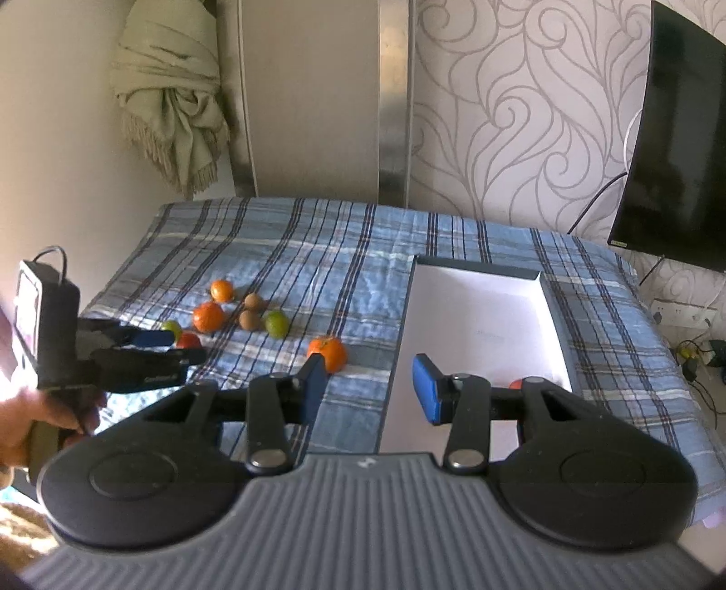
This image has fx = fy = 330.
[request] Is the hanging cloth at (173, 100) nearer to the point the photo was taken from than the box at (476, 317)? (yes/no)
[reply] No.
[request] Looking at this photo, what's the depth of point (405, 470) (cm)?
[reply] Depth: 5.3 cm.
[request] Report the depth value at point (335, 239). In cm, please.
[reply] It's 54.2 cm away.
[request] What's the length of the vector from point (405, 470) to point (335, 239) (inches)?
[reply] 19.8 in
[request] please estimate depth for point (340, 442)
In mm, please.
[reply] It's about 261 mm away.
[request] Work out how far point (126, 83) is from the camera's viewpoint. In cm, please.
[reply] Its depth is about 43.4 cm.
